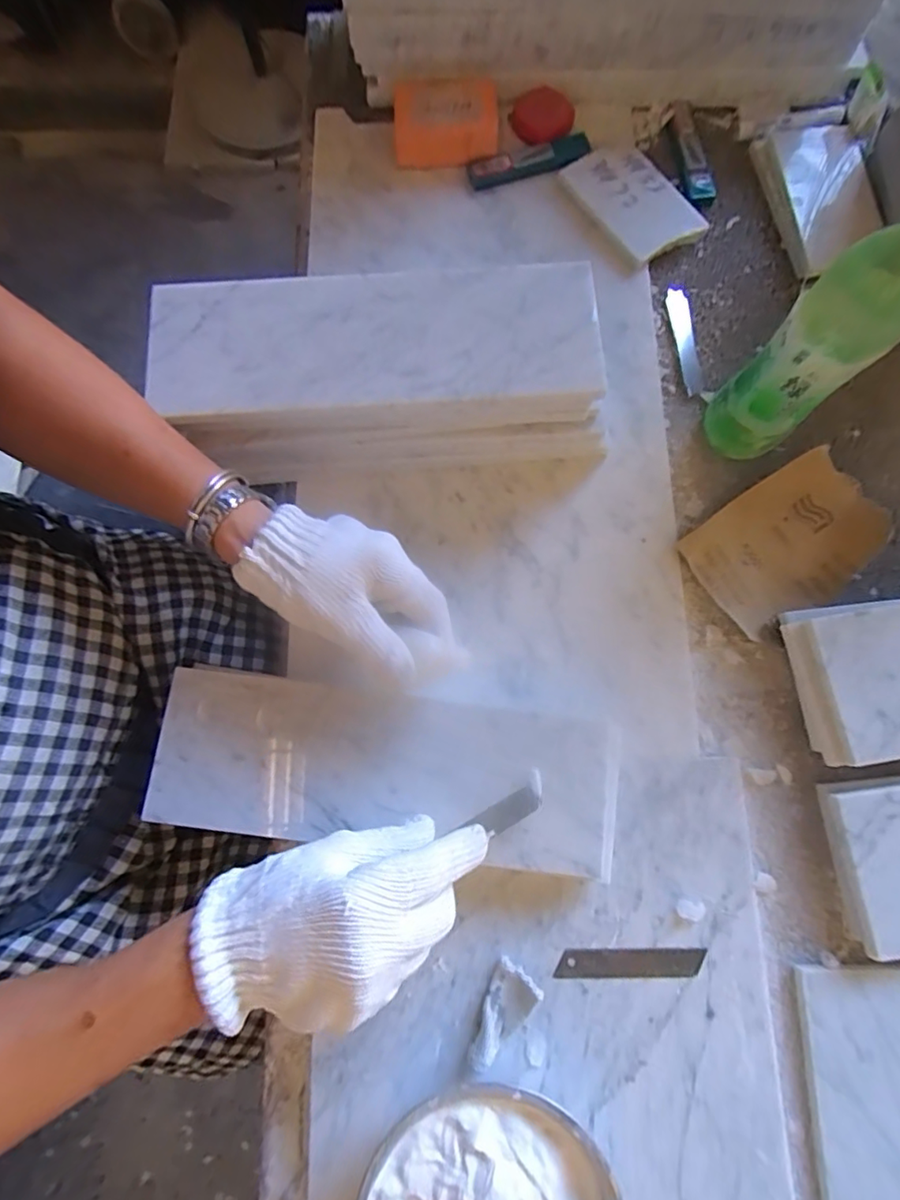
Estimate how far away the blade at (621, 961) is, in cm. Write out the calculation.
Opposite edges: (557, 965), (702, 963)
Physical size ~ 9.6 cm
Apparent size = sqrt((702 - 557)**2 + (965 - 963)**2) = 145 px
Focal length ~ 540 px
Distance = focal length * physical size / apparent size = 540 * 9.6 / 145 = 35.8 cm
